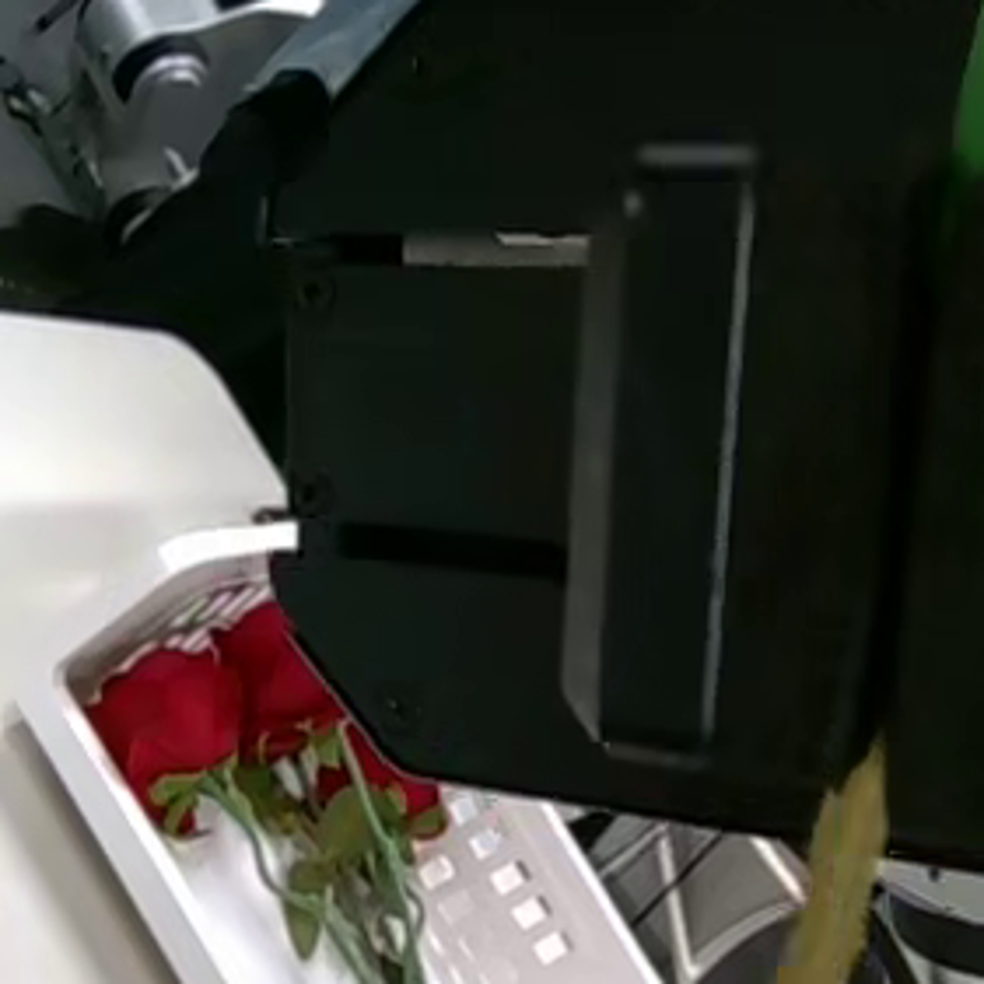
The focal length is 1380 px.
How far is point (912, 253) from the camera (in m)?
0.069
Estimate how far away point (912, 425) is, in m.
0.071
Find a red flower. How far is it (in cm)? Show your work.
Location: (166, 712)
Edges: (117, 763), (227, 670)
Apparent size = sqrt((227 - 117)^2 + (763 - 670)^2) = 144 px
True size: about 6.9 cm
Distance = focal length * true size / apparent size = 1380 * 6.9 / 144 = 66.1 cm
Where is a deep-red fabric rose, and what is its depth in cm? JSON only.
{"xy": [285, 695], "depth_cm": 69.0}
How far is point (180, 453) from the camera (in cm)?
93.8
